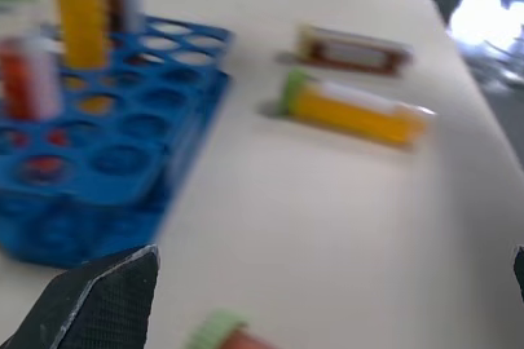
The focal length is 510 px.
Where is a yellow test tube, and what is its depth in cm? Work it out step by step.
Location: (327, 104)
Edges: (284, 90), (421, 132)
Size in pixels = √((421 - 284)² + (132 - 90)²) = 143 px
Actual size ≈ 10.9 cm
Depth = focal length × actual size / size in pixels = 510 × 10.9 / 143 = 38.9 cm
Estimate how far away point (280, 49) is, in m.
0.512
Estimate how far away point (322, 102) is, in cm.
39.0
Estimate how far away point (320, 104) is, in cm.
39.1
